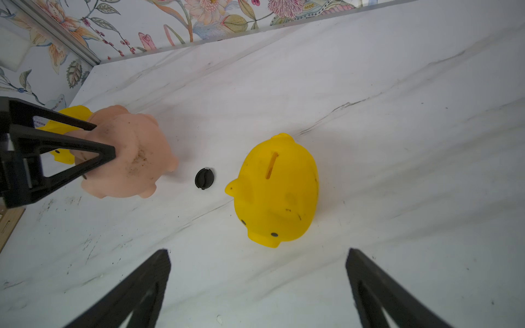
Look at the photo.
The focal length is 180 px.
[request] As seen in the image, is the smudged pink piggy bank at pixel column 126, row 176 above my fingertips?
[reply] yes
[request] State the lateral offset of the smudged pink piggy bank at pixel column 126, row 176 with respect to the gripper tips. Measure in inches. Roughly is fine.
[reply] left: 6in
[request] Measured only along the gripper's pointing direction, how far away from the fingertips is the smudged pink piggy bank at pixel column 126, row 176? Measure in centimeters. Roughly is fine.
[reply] about 13cm
